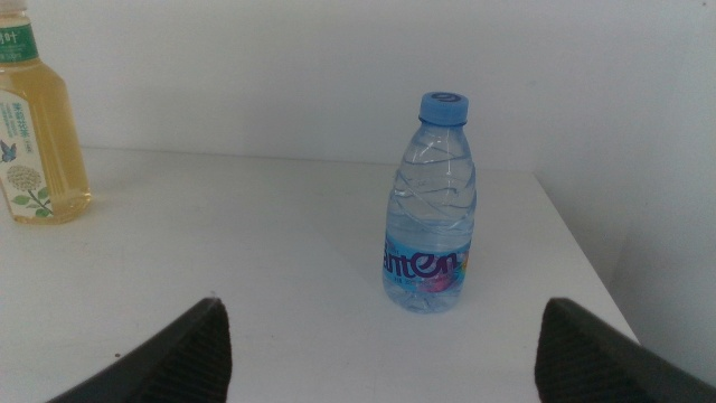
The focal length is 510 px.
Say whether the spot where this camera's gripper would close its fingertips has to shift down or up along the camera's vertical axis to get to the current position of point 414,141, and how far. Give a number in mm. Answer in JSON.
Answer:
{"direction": "up", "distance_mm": 74}

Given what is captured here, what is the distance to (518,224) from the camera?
1.770 feet

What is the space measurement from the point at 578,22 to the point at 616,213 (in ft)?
0.865

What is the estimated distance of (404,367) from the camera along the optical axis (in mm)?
352

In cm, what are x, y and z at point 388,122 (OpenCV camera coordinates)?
(3.8, -9.8, 62.6)

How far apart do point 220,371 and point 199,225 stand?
40.6 centimetres

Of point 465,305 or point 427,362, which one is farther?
point 465,305

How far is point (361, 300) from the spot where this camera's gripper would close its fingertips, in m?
0.299

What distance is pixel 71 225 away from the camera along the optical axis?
48.2cm

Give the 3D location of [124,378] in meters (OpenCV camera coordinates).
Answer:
(-0.037, 0.028, 0.081)

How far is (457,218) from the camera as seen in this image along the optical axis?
0.358m

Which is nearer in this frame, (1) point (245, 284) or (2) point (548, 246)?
(1) point (245, 284)

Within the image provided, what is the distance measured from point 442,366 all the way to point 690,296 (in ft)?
1.112

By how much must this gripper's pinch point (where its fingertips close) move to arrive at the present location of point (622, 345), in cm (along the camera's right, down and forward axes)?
(4.1, -0.6, -2.7)

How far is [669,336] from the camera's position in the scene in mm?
564

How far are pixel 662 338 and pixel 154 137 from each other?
0.652 m

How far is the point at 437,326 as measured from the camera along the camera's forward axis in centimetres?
39.1

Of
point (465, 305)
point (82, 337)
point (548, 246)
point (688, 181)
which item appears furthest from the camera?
point (688, 181)

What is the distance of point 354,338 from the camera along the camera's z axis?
0.374m

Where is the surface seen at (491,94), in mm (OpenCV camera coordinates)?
(159, -127, 603)

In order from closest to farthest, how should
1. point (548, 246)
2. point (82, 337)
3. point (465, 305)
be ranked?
point (82, 337) < point (465, 305) < point (548, 246)

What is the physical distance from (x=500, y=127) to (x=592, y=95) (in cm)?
10.9

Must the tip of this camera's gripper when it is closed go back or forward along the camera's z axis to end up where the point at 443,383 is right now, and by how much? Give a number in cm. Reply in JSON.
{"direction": "forward", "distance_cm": 22.3}

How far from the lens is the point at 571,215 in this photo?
0.683m

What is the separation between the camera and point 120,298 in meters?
0.397

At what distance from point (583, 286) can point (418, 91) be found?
0.943 feet

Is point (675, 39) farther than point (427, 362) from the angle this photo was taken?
Yes
